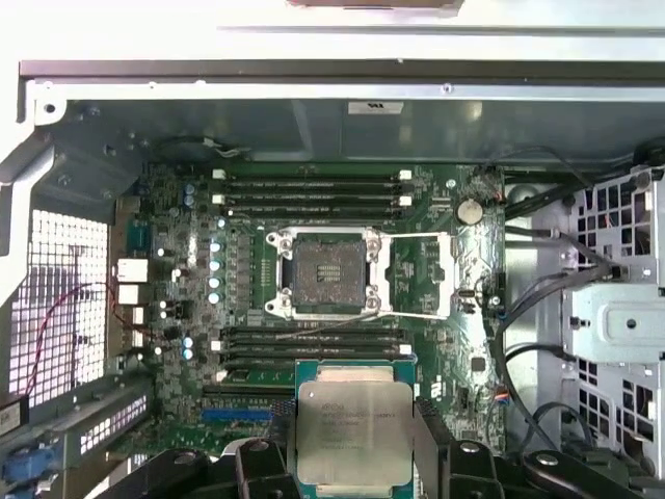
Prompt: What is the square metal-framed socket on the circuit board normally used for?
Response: It holds a processor and connects it electrically to the motherboard.

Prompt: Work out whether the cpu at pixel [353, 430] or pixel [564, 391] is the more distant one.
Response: Pixel [564, 391].

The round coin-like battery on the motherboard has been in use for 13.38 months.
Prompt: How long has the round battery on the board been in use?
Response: It has been in use for 13.38 months.

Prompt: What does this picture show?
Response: A gripper is holding a processor above the motherboard inside an open computer case.

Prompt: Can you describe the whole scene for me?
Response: An open metal computer case is seen from above, with a green motherboard inside and an empty processor socket whose frame is swung open. Memory slots run along two sides of the socket, and black cables run down the right side near perforated metal panels. At the bottom, dark gripper fingers hold a processor with a silvery metal lid.

